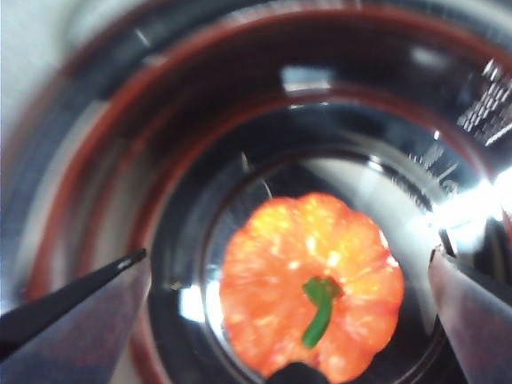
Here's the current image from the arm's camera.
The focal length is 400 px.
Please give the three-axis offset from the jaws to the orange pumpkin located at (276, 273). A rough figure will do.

left 1cm, then down 1cm, then forward 1cm

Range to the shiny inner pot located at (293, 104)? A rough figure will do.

21cm

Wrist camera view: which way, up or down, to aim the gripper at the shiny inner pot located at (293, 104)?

up

